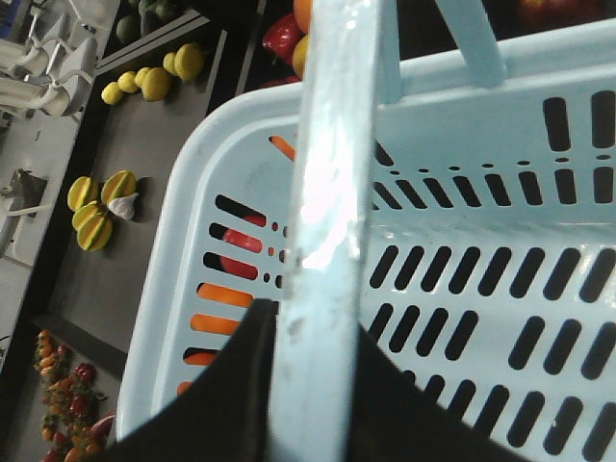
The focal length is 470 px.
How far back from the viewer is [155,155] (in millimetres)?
1106

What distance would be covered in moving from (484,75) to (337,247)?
126 mm

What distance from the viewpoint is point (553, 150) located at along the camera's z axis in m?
0.20

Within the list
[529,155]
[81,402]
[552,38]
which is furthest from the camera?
[81,402]

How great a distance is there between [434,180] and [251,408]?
20.9 centimetres

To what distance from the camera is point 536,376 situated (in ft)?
0.85

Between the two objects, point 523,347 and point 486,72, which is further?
point 523,347

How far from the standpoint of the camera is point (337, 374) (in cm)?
7.3

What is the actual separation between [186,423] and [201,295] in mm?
199

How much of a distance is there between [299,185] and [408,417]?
40mm

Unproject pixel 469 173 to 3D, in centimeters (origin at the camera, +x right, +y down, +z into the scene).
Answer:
(8.7, -1.8, 24.1)

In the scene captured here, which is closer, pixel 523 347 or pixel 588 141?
pixel 588 141

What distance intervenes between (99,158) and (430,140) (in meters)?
1.30

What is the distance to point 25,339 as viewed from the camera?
1266 millimetres

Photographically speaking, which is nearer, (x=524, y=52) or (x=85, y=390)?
(x=524, y=52)

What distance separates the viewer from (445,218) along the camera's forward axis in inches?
11.81

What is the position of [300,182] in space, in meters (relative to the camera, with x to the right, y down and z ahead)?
(0.001, -0.005, 0.084)

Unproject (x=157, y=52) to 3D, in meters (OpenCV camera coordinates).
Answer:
(-0.326, -0.370, 1.129)

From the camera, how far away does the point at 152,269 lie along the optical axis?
9.27 inches

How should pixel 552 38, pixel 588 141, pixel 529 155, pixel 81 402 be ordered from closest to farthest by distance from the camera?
pixel 552 38 → pixel 588 141 → pixel 529 155 → pixel 81 402

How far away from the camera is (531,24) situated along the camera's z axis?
0.46 meters

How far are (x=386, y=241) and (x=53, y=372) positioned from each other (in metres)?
1.06

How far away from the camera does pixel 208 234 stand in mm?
254
